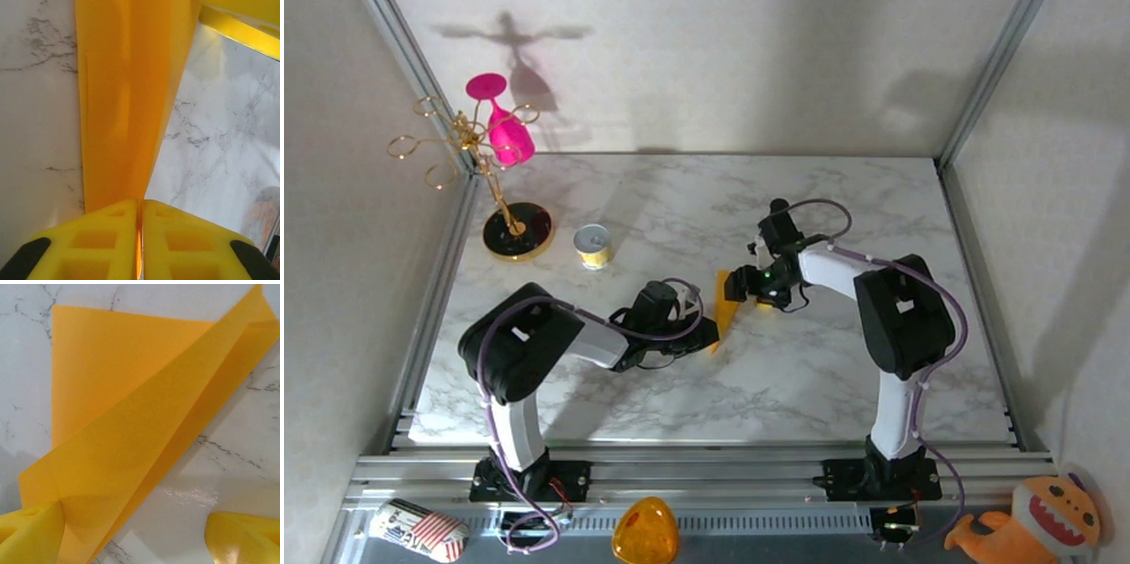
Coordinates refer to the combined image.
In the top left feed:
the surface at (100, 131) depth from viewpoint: 8 centimeters
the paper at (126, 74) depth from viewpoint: 9 centimeters
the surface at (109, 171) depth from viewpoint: 9 centimeters
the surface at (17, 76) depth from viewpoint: 6 centimeters
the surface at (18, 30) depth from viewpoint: 6 centimeters
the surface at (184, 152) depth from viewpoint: 14 centimeters
